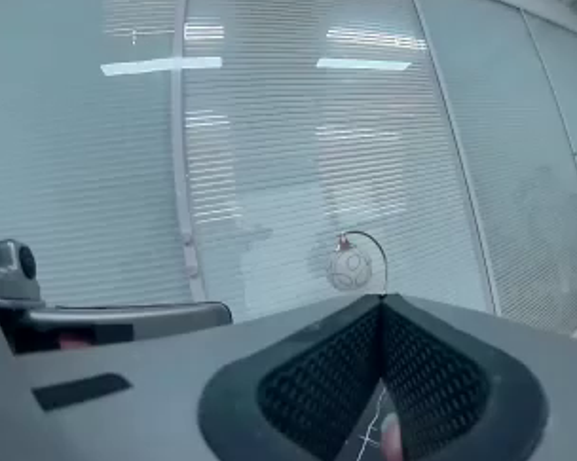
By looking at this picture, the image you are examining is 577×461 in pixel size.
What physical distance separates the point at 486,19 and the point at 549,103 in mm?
696

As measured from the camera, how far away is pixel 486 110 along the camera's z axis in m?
1.083

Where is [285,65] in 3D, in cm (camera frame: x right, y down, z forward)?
(-4.1, -60.4, 97.7)

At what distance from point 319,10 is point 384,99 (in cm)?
49.3

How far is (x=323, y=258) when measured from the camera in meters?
0.983

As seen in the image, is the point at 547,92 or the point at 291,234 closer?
the point at 291,234

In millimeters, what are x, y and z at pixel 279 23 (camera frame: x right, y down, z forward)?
(-84, -799, 974)

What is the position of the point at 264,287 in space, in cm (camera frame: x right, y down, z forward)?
(-7.7, 17.9, 95.9)

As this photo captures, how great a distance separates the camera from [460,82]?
1066 millimetres

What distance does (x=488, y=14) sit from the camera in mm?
1126

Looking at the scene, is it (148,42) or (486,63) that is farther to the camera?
(486,63)

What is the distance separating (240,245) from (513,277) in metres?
1.174

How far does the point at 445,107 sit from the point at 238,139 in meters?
0.894

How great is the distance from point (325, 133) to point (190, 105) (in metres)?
0.476

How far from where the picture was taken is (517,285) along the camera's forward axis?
1073 mm

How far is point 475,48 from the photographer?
109.3 centimetres

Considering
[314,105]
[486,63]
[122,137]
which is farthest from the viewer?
[486,63]

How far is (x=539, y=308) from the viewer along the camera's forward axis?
1.092m

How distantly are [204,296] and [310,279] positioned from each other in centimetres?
33.0

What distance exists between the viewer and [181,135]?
3.009ft

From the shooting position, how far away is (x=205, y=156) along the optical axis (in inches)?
37.05

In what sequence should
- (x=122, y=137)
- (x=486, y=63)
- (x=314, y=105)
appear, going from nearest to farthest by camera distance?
(x=122, y=137) < (x=314, y=105) < (x=486, y=63)

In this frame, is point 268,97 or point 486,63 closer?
point 268,97
